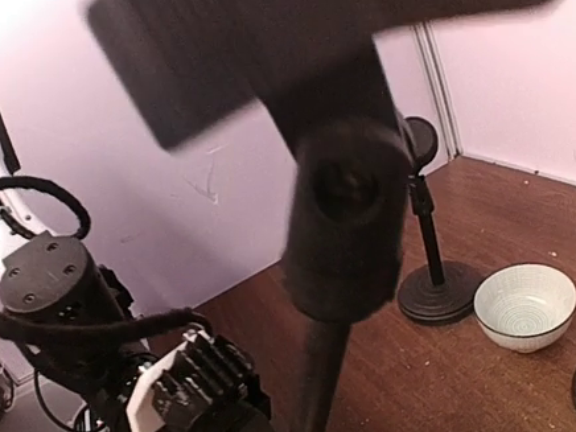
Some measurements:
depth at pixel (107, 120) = 0.658 meters
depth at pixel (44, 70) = 0.596 meters
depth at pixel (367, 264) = 0.078 meters
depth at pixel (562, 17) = 0.545 meters
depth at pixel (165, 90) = 0.055 meters
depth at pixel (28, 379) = 0.680 meters
